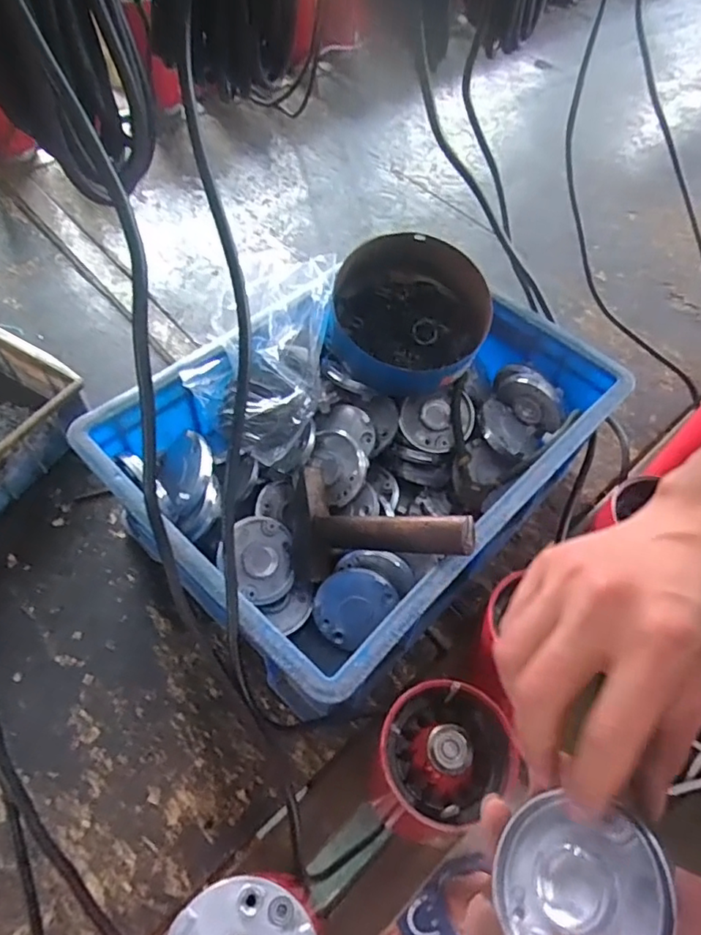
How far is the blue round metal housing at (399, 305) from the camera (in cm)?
53.4
